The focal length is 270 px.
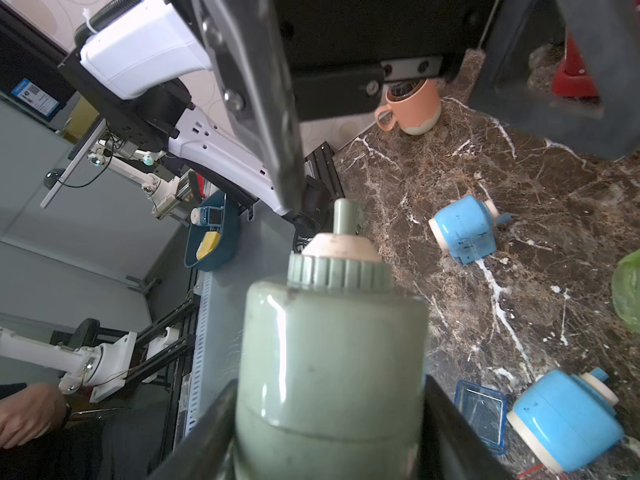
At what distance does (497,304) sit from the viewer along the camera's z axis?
1.143 ft

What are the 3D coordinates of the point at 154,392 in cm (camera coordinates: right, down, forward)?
(-48.6, 41.7, 81.1)

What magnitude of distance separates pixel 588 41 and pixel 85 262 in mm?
3556

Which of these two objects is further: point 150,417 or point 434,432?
point 150,417

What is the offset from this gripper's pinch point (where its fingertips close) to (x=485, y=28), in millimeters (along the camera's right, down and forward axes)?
(72, -141, 25)

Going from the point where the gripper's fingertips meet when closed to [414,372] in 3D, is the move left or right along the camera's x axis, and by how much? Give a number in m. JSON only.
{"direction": "right", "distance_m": 0.020}

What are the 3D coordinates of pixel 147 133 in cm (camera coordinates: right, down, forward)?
(-21.5, -12.4, 34.5)

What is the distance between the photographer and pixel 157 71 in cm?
26.3

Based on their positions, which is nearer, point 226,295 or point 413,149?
point 413,149

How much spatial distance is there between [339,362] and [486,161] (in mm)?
496

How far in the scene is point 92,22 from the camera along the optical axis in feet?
0.91

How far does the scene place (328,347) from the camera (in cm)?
6.2

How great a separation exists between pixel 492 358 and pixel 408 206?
266 mm

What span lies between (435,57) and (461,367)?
344 millimetres

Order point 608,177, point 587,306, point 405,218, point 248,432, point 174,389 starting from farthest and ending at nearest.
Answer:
point 174,389
point 405,218
point 608,177
point 587,306
point 248,432

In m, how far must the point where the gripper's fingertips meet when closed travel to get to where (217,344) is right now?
0.64

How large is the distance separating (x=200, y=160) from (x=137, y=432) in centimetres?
69.1

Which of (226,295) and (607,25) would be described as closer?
(607,25)

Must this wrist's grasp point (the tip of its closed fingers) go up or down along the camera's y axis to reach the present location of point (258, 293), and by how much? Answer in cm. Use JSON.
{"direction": "up", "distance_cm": 3.7}

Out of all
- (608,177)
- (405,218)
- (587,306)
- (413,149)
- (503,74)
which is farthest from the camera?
(413,149)

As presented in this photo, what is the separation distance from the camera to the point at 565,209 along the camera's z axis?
346 millimetres

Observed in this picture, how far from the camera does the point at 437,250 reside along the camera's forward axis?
431 mm

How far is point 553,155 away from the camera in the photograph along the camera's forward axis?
15.13 inches

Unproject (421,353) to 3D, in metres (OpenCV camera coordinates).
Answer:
(0.027, 0.028, 0.069)

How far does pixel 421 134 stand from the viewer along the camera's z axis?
0.55 m

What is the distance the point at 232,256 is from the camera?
78.0 centimetres
